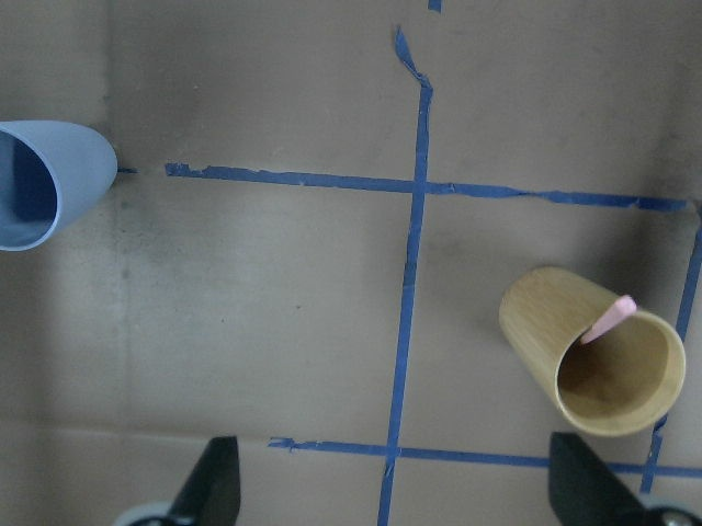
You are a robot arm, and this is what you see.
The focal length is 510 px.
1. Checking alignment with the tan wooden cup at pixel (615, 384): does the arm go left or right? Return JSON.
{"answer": "right"}
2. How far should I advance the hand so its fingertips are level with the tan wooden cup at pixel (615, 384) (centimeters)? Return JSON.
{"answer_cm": 19.6}
